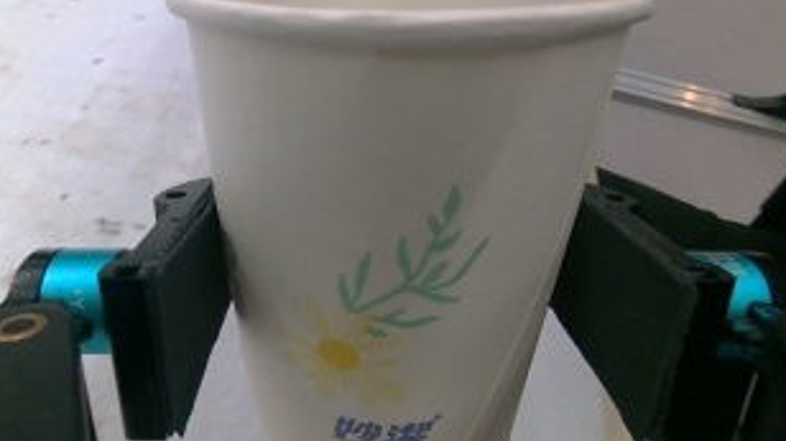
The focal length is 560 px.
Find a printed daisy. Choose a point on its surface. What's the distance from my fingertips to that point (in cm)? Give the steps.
Where the fingertips would meet: pixel (386, 247), depth ≈ 11.4 cm
Printed daisy: pixel (333, 347), depth ≈ 7.9 cm
Ahead = object depth − fingertip depth = 7.9 − 11.4 = -3.5 cm
Right of the fingertips ≈ -1.1 cm
Down from the fingertips ≈ 1.2 cm
Total distance = √(ahead² + right² + down²) = √((-3.5)² + (-1.1)² + 1.2²) = 3.9 cm
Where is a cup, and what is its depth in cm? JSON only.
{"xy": [404, 98], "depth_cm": 5.8}
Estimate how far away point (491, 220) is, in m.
0.068
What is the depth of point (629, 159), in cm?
97.7
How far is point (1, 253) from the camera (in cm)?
17.5
